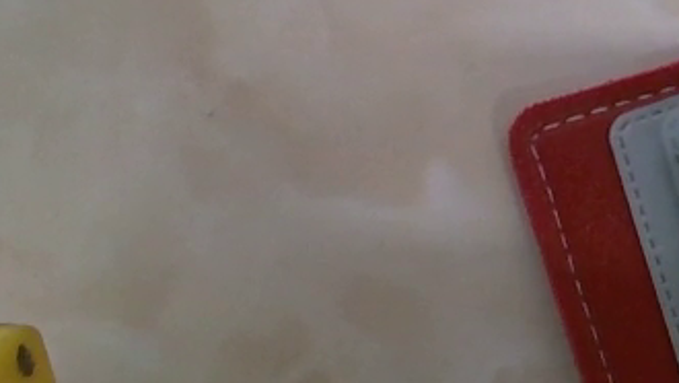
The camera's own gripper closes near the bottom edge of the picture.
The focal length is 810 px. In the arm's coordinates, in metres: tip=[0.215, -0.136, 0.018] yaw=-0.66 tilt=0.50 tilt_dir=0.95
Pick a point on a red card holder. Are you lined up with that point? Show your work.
Red card holder: pixel (566, 171)
Going straight down, the gripper lands at: (453, 347)
Offset right in the image ~ 0.014 m
Offset up in the image ~ 0.022 m
Image right, in the arm's axes = (cos(yaw), sin(yaw)) = (cos(-0.66), sin(-0.66)) = (0.790, -0.613)
Image up, in the arm's axes = (-sin(yaw), cos(yaw)) = (0.613, 0.790)
Move = offset right * image right + offset up * image up = 0.014 * (0.790, -0.613) + 0.022 * (0.613, 0.790) = (0.025, 0.009) m
Target = tip + move = (0.215, -0.136) + (0.025, 0.009) = (0.240, -0.127) m
Distance to move = sqrt(0.025**2 + 0.009**2) = 0.027 m
Lined up (within 0.02 m)? 0.027 >= 0.02, so no
